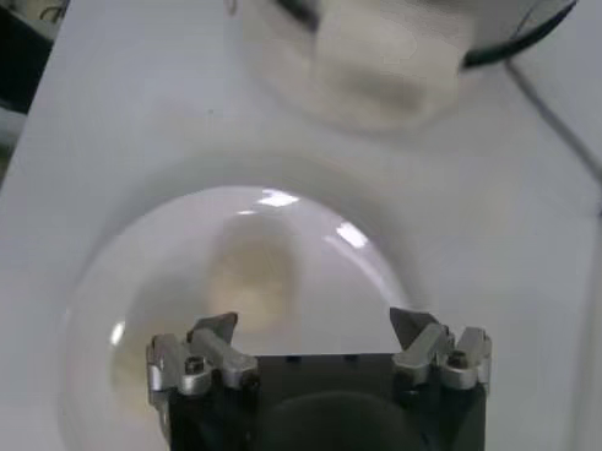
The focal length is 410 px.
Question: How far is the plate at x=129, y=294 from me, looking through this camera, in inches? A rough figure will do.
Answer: 14 in

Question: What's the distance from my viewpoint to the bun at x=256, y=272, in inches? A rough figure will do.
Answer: 15 in

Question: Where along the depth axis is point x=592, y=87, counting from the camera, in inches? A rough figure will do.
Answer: 18 in

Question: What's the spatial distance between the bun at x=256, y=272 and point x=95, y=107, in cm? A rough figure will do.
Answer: 22 cm

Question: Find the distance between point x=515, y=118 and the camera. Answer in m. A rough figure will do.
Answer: 0.44 m

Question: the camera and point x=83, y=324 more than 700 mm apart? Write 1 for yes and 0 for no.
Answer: 0

